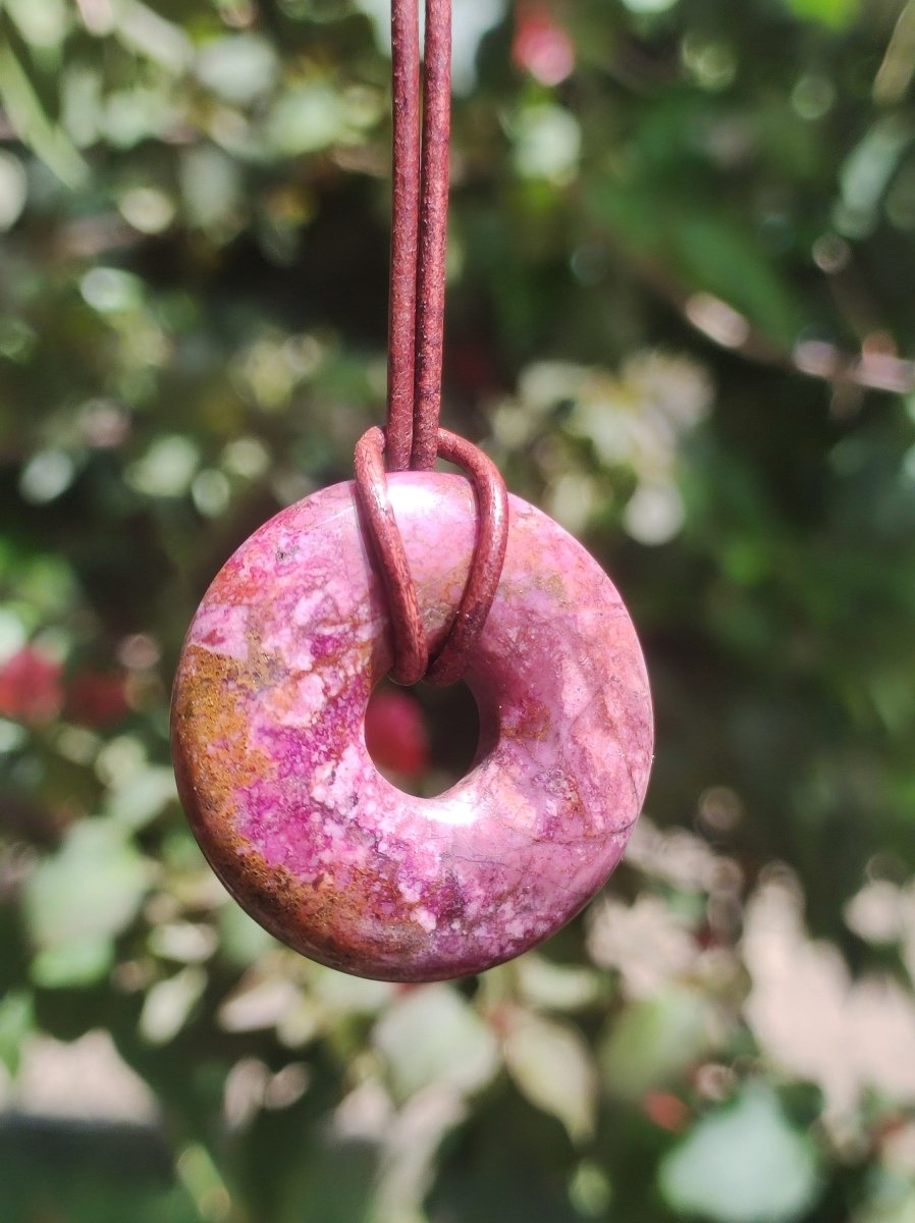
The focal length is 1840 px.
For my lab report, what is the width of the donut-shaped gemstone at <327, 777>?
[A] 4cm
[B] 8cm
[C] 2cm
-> A
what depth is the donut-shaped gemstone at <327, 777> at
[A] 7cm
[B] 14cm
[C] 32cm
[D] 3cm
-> B
